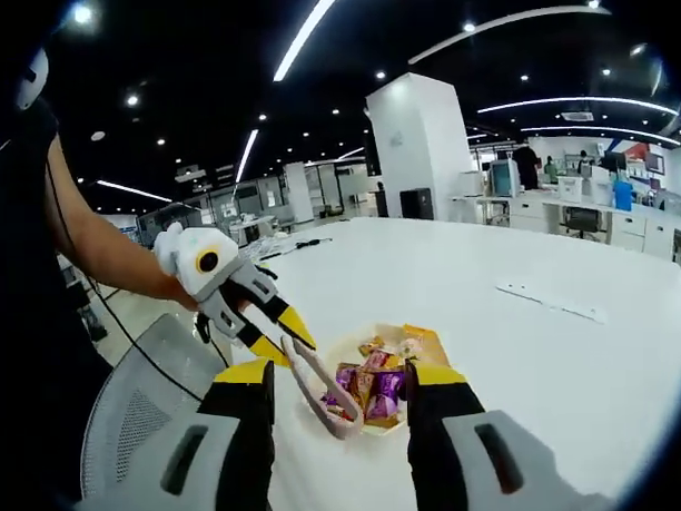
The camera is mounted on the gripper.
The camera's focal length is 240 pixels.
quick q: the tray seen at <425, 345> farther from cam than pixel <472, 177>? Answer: no
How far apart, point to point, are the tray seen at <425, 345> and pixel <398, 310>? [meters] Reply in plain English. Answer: The segment joining the tray seen at <425, 345> and pixel <398, 310> has a length of 0.17 m.
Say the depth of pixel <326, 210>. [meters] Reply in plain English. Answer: From the lens, pixel <326, 210> is about 5.75 m away.
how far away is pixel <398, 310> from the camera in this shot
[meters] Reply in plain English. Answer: Measured from the camera, pixel <398, 310> is 0.49 m away.
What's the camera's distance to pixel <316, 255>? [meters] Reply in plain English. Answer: The estimated depth of pixel <316, 255> from the camera is 1.05 m.
